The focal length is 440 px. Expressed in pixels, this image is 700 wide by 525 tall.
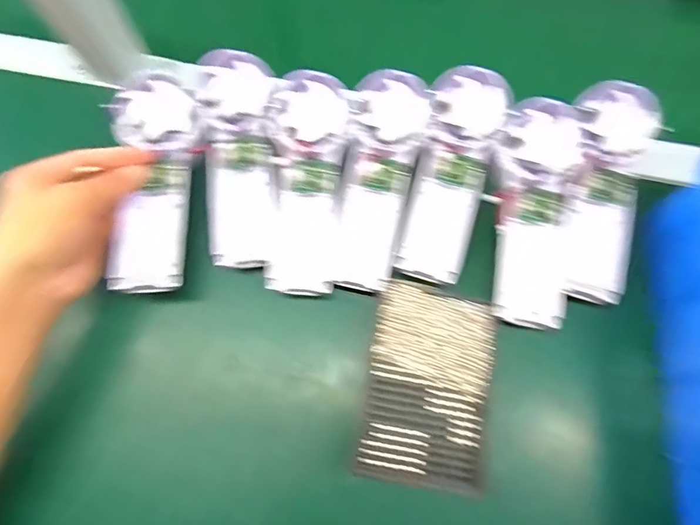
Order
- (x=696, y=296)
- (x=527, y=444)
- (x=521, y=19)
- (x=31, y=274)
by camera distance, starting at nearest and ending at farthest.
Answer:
(x=31, y=274) < (x=696, y=296) < (x=527, y=444) < (x=521, y=19)

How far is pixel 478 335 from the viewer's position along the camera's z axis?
322mm

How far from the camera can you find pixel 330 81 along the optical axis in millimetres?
363

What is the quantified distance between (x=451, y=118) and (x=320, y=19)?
2.510 feet

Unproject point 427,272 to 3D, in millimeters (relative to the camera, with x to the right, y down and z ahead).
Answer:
(58, 7, 332)

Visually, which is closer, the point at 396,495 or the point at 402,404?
the point at 402,404

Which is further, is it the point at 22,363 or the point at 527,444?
the point at 527,444

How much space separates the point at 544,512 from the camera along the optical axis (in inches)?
16.48

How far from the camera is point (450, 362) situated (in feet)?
1.044

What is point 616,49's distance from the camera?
0.920 m

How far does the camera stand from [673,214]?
330 mm

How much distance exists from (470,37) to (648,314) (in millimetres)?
896

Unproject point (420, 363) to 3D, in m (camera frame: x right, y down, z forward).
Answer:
(0.051, 0.074, 0.321)

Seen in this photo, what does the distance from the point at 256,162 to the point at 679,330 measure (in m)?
0.342

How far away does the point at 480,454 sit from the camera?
304mm

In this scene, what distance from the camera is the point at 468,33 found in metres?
1.035

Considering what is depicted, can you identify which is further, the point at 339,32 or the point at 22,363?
the point at 339,32

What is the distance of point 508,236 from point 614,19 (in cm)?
84.7

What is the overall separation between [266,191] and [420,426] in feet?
0.694

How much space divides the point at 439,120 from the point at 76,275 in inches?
11.63

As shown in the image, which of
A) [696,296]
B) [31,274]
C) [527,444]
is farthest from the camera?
[527,444]

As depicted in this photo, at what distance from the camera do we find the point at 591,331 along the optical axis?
0.396 meters

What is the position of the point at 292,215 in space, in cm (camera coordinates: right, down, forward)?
(-4.5, -3.7, 34.8)
